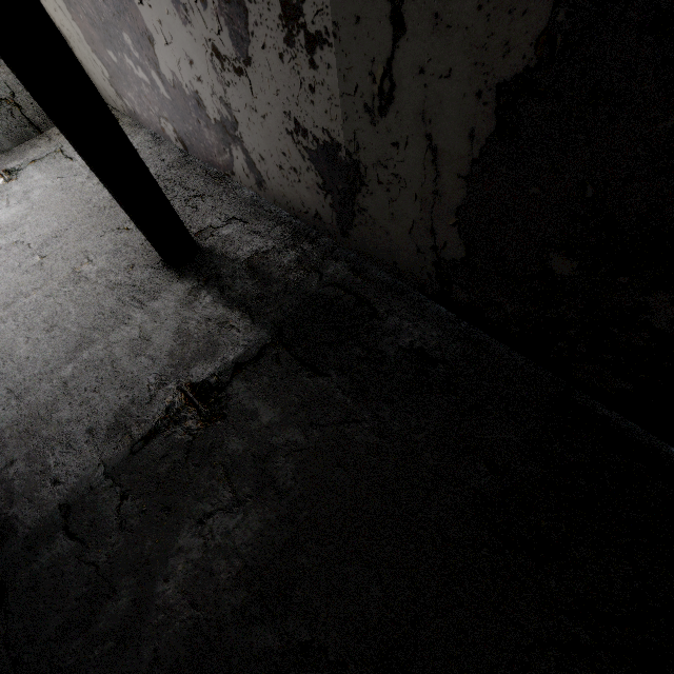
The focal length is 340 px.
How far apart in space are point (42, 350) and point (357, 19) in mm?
5663

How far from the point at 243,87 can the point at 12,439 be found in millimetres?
5301

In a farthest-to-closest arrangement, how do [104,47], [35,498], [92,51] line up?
1. [92,51]
2. [104,47]
3. [35,498]

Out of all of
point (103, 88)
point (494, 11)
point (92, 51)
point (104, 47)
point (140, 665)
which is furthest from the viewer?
point (103, 88)

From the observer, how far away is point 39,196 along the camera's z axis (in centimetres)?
698

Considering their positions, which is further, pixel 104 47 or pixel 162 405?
pixel 104 47

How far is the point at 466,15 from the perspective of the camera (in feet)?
6.96

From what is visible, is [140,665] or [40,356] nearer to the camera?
[140,665]

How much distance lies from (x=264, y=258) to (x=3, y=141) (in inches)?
319

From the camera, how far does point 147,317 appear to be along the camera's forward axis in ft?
16.3

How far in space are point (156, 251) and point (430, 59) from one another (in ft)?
14.9

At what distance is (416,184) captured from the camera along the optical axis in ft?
11.0

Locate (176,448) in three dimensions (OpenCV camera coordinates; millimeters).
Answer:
(-1869, 1293, 3922)

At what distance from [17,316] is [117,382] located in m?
2.47

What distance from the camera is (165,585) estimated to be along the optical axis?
10.7 feet

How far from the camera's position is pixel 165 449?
393 cm

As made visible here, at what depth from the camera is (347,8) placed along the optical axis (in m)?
2.63

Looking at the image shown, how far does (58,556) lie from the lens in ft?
11.5

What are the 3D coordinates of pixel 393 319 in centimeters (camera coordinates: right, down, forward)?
(74, -23, 445)

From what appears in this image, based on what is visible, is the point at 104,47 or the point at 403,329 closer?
the point at 403,329

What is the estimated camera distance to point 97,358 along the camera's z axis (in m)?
4.71

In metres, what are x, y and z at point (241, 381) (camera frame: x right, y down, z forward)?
(-1.20, 0.56, 4.25)

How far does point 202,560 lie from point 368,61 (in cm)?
479
